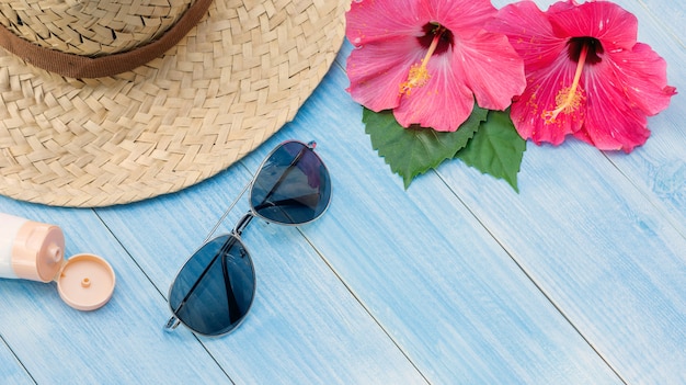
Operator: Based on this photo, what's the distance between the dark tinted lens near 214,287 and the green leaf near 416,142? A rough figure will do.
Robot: Roughly 15 cm in a straight line.
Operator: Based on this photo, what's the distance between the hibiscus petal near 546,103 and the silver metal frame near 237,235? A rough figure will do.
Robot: Roughly 20 cm in a straight line.
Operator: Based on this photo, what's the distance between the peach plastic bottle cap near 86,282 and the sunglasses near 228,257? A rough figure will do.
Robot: Roughly 8 cm in a straight line.
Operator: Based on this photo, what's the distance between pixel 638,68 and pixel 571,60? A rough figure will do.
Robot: Roughly 4 cm in a straight line.
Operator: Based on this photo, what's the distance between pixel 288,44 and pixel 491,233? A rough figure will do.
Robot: Roughly 17 cm in a straight line.
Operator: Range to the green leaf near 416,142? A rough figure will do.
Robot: 79 cm.
